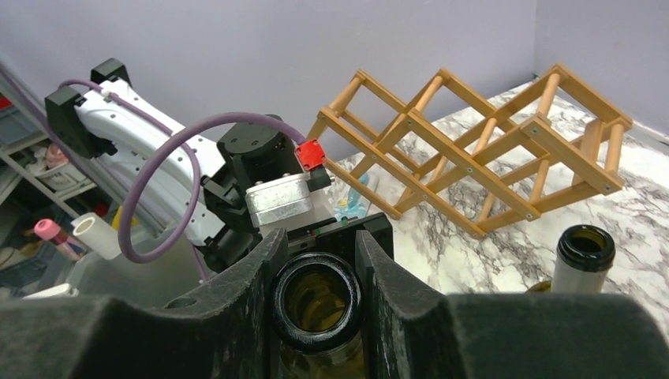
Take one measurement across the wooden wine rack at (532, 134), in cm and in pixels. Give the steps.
Real size ≈ 23.7 cm
Edges: (469, 87), (473, 236)
Apparent size = sqrt((473 - 469)^2 + (236 - 87)^2) = 149 px
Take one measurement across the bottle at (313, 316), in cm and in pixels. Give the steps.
Real size ≈ 2.9 cm
Edges: (272, 318), (362, 314)
Apparent size = sqrt((362 - 272)^2 + (318 - 314)^2) = 90 px
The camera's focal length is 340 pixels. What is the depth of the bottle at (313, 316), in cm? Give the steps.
Depth = focal length * real size / apparent size = 340 * 2.9 / 90 = 11.0 cm
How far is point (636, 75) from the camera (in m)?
0.602
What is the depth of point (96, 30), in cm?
61.3
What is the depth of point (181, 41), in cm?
65.5
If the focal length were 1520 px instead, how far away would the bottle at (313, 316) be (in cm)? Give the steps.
Depth = focal length * real size / apparent size = 1520 * 2.9 / 90 = 49.0 cm
